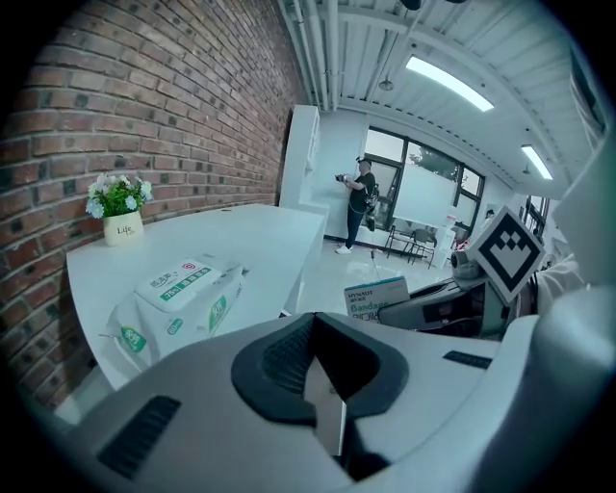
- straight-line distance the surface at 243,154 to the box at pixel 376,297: 111.5 centimetres
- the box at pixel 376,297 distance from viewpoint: 17.9 centimetres
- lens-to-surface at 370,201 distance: 215.6 centimetres
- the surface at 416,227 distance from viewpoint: 278.9 centimetres
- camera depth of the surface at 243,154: 86.1 centimetres
